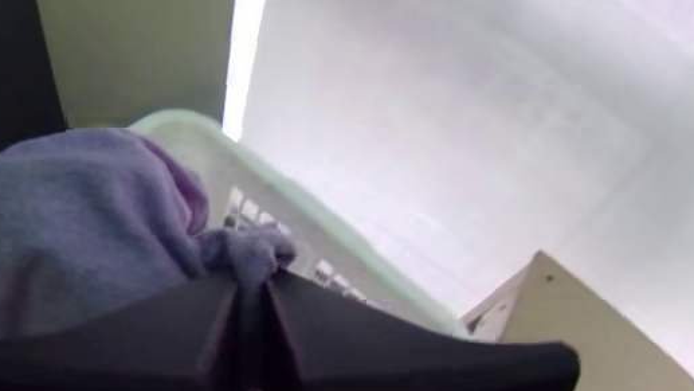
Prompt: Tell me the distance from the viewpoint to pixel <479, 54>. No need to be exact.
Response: 411 mm

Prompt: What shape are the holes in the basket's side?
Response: They look like small rectangular slots.

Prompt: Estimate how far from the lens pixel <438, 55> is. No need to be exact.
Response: 436 mm

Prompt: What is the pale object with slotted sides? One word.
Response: Basket

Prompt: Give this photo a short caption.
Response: Gripper holding cloth over a basket

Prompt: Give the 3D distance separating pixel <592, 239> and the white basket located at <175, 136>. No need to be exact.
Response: 470 mm

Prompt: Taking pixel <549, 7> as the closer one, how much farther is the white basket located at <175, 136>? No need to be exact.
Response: 106 mm

